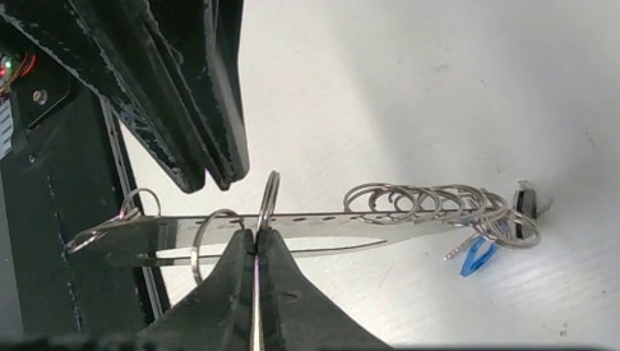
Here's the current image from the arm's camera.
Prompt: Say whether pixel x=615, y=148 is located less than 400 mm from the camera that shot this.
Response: yes

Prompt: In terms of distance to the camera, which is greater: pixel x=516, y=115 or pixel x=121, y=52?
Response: pixel x=516, y=115

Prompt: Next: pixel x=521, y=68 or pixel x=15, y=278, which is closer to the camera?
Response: pixel x=521, y=68

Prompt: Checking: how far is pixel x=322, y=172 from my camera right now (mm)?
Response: 337 mm

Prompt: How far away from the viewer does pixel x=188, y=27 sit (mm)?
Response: 100 mm

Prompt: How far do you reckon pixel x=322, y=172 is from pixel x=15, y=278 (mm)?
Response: 301 mm

